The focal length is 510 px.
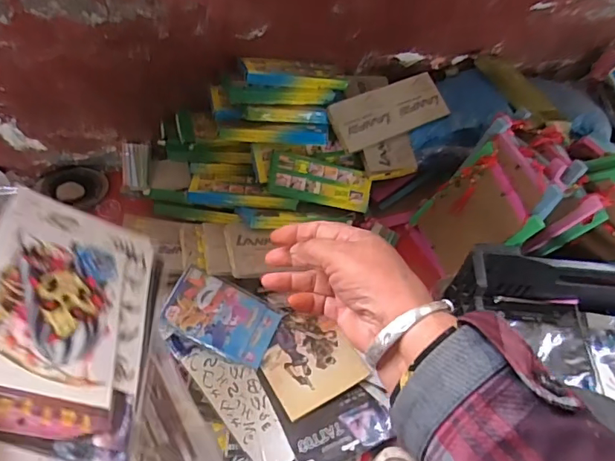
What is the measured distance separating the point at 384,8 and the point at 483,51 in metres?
0.262

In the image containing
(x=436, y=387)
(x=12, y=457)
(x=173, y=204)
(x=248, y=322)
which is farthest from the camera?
(x=173, y=204)

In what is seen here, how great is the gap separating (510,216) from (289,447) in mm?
465

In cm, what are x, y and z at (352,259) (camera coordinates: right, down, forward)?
(2.9, 1.8, 32.8)

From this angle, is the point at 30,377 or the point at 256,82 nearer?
the point at 30,377

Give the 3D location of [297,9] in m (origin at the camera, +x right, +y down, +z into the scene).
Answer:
(-0.016, -0.356, 0.820)

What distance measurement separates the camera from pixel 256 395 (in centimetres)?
75.5

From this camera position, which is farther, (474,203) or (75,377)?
(474,203)

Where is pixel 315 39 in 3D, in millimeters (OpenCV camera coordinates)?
(14, -328, 877)

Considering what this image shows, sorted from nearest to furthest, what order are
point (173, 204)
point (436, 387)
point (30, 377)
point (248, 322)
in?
point (436, 387) < point (30, 377) < point (248, 322) < point (173, 204)

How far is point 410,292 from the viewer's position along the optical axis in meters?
0.313

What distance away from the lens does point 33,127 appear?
0.890 m

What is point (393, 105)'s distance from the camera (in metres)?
0.890

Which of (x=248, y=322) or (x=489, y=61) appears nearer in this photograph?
(x=248, y=322)

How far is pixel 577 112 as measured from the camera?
0.979 m

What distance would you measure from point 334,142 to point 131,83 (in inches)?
14.31

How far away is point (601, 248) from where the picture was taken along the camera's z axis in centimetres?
79.6

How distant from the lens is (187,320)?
0.773 m

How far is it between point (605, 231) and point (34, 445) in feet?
2.542

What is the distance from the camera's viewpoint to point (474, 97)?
36.61 inches

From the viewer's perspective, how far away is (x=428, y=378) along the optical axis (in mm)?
283

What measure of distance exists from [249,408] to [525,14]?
0.861 m

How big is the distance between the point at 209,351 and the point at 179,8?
0.523 m
